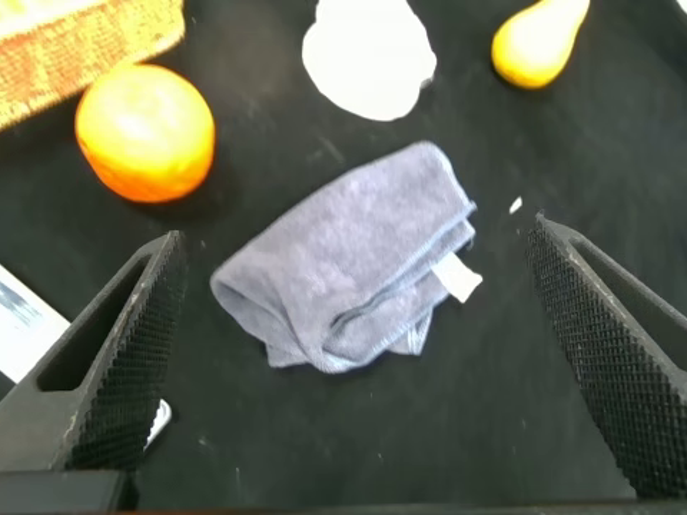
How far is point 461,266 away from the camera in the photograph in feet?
1.058

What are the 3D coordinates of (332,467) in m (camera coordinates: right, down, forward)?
(-0.006, 0.119, 0.262)

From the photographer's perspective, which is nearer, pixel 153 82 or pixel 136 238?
pixel 153 82

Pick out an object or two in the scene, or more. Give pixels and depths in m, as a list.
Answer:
- grey towel [349,265]: 0.288 m
- white roll [368,57]: 0.358 m

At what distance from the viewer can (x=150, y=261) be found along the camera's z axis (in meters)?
0.102

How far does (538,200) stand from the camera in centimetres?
40.6

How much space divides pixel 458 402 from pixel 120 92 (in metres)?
0.271

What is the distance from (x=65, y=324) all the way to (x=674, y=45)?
0.730 meters

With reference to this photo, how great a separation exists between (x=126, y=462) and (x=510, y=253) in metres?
0.338

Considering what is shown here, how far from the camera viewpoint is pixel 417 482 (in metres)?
0.279

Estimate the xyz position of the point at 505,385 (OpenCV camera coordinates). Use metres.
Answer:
(0.113, 0.089, 0.327)

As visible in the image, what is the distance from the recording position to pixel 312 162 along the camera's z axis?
32.8cm

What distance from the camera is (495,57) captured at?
1.406 ft

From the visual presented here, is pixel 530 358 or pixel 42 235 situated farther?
pixel 530 358

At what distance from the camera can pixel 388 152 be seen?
35.9cm

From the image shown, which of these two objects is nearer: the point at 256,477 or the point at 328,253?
the point at 256,477

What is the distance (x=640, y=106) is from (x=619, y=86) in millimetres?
32

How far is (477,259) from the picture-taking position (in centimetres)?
35.6
